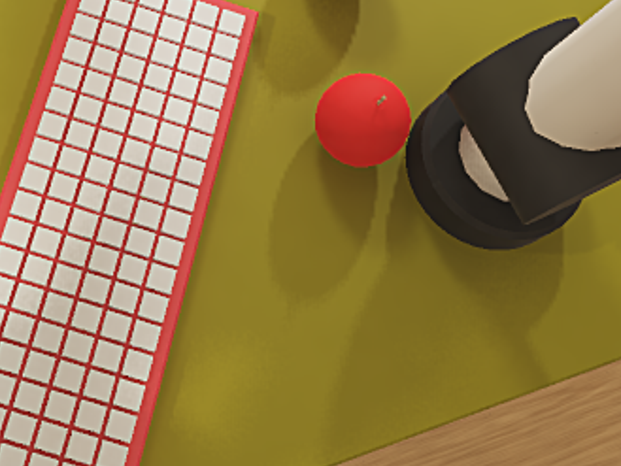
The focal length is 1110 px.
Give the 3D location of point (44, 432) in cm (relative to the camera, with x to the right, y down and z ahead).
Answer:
(-15.6, 11.9, 64.4)

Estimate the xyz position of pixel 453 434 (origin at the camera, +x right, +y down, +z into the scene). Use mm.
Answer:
(187, 270, 1569)

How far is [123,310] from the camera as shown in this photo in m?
0.68

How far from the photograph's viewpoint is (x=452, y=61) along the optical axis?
82.5 centimetres

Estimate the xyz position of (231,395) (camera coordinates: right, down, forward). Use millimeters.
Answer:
(-50, 102, 704)

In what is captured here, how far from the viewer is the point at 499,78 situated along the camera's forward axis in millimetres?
690

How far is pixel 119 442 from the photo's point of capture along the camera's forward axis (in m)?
0.66

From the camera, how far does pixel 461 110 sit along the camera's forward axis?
0.72 meters

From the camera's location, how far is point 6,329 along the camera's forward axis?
2.143 feet

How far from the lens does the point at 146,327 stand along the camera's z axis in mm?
681

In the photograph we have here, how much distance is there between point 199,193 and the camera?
2.362ft

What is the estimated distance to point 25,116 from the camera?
2.335ft
